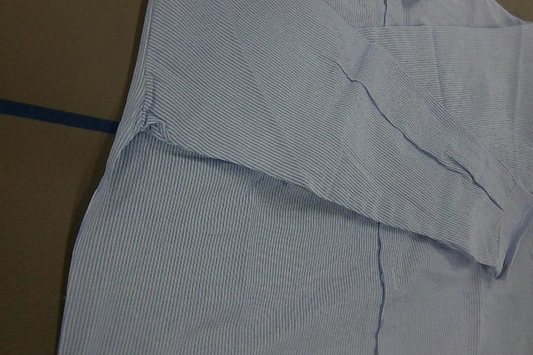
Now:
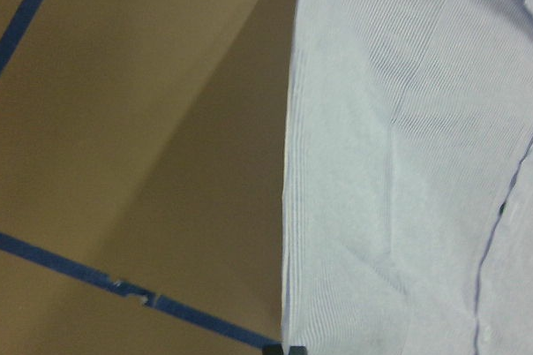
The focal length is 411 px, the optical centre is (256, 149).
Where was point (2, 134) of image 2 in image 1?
out of view
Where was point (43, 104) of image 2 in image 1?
out of view
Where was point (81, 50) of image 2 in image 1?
out of view
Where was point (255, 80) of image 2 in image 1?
out of view
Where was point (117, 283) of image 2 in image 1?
out of view
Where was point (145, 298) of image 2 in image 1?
out of view
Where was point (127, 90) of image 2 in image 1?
out of view
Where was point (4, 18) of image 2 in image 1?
out of view
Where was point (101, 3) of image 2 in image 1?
out of view
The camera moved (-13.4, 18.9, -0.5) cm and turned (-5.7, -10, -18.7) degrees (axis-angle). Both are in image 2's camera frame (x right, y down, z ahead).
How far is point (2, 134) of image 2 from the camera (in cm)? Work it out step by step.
Match in image 1: out of view, so can't triangulate
Depth by eye ≈ 25.7 cm
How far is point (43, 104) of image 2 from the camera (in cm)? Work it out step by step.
Match in image 1: out of view, so can't triangulate
Depth by eye ≈ 26.3 cm
